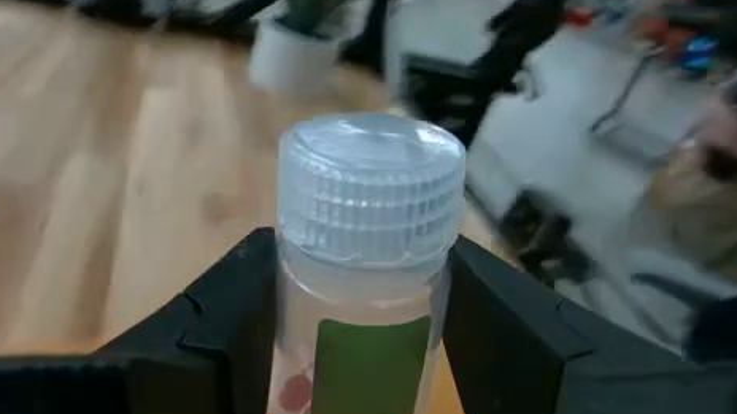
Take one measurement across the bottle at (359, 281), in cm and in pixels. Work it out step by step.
True span ≈ 3.1 cm
Endpoints: (279, 278), (448, 285)
Apparent span = √((448 − 279)² + (285 − 278)²) = 169 px
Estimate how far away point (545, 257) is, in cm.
44.3
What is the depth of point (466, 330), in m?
0.088
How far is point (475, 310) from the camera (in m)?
0.084
